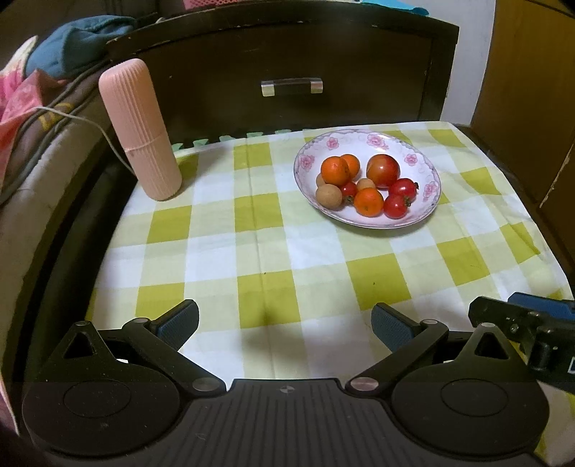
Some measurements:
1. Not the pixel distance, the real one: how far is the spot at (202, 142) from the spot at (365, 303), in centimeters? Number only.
35.4
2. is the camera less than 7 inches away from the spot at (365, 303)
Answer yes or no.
no
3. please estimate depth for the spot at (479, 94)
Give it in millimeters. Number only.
690
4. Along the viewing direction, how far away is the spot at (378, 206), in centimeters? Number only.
27.5
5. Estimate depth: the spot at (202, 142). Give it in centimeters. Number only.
41.2
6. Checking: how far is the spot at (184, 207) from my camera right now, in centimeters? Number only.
32.7
